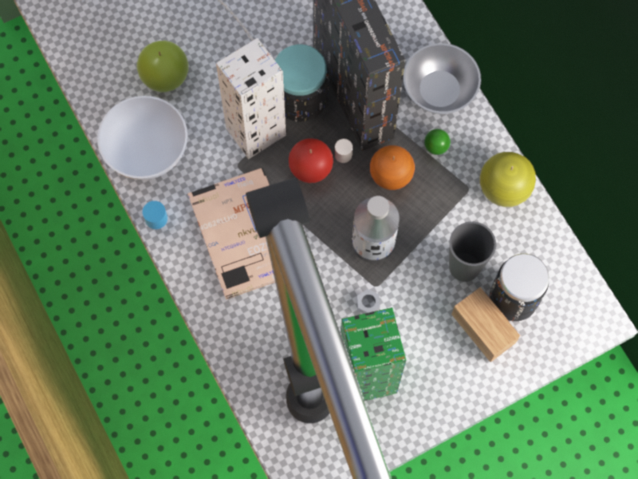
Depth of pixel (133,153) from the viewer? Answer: Looks like 1.96 meters.
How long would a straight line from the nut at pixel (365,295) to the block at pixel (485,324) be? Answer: It comes to 0.18 meters.
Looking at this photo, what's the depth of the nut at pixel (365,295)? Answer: The depth is 1.88 meters.
